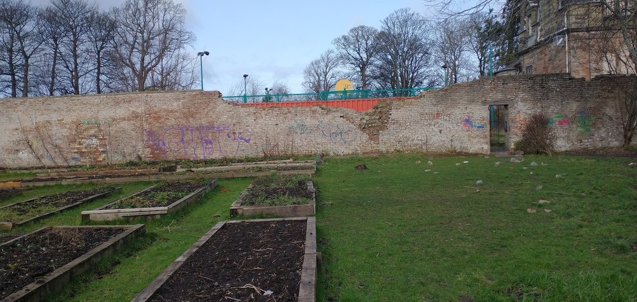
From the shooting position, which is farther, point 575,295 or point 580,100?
point 580,100

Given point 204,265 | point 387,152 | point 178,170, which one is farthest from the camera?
point 387,152

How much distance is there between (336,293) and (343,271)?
1.59 feet

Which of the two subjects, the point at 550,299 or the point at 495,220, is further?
the point at 495,220

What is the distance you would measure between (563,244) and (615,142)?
13.8 meters

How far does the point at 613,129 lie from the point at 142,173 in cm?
1761

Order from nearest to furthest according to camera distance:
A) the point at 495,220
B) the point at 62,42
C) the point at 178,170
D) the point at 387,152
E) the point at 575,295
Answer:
the point at 575,295, the point at 495,220, the point at 178,170, the point at 387,152, the point at 62,42

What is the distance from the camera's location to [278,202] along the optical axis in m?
6.66

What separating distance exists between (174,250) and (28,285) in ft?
5.50

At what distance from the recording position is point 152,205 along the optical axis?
691cm

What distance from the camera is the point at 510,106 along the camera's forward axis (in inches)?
599

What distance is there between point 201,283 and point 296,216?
2.76m

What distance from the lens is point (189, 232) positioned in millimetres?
5848

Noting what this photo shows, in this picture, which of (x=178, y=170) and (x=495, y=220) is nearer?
(x=495, y=220)

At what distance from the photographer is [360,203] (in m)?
7.19

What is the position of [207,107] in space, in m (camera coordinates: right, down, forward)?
(-4.71, -1.87, 15.94)

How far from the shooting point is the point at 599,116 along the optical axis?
14734mm

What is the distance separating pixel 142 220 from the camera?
6.47 m

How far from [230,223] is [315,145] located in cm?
1057

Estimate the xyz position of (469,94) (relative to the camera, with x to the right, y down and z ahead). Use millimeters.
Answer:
(6184, -2322, 15375)

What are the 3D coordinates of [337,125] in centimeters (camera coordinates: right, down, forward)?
(82, -109, 1606)

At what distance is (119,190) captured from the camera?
31.8 feet

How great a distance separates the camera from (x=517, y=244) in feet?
14.4
